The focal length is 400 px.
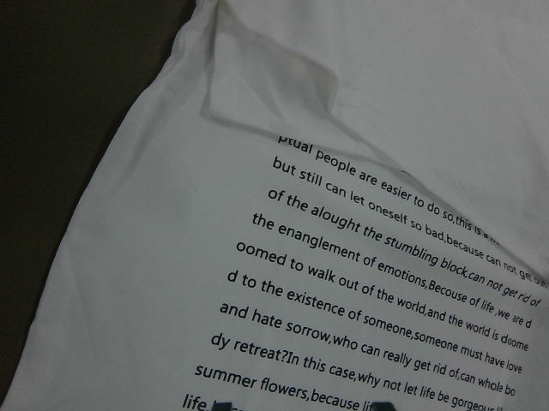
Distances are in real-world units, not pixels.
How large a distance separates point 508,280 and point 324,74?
0.260 metres

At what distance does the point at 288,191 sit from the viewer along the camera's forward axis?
301mm

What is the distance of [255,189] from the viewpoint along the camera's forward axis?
29.2cm

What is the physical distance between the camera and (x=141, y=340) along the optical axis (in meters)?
0.260

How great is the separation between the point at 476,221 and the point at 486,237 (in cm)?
2.3

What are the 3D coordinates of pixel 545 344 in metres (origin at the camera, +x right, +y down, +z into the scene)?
(0.275, 0.140, 0.404)

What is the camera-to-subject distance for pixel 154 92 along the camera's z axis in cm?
26.7

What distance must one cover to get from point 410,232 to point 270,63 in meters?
0.179

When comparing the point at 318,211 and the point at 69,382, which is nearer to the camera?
the point at 69,382

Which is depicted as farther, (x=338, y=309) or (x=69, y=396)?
(x=338, y=309)

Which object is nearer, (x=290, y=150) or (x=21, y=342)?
(x=21, y=342)

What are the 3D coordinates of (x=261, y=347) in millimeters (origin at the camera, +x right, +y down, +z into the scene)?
(-10, 101, 290)

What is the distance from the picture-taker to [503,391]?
37.9cm

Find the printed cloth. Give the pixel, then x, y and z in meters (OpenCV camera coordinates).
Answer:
(154,257), at (-0.080, 0.033, 0.264)

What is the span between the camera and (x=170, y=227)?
269mm

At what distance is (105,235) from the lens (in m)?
0.253

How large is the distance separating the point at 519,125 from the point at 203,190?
323 mm

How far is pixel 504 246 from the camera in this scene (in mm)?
384
